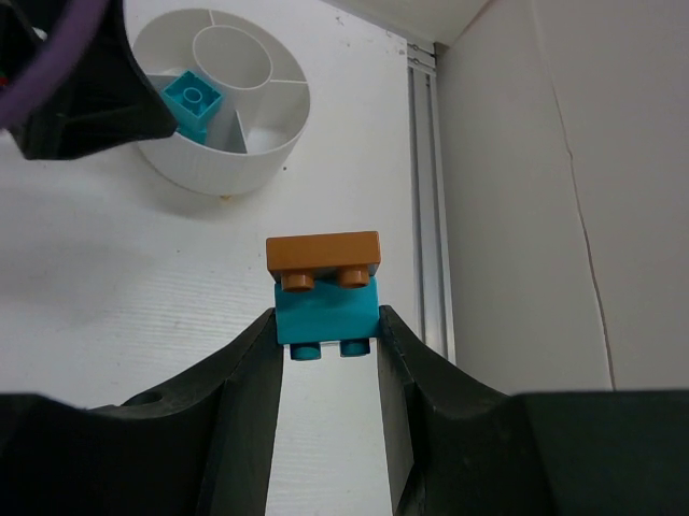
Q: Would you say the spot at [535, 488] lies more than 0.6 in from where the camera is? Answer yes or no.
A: yes
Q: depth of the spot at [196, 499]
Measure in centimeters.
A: 6.6
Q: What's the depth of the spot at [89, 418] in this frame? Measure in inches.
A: 1.6
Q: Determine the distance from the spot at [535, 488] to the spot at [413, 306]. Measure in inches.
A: 17.5
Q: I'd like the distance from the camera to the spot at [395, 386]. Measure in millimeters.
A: 89
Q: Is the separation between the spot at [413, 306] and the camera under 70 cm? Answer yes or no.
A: yes
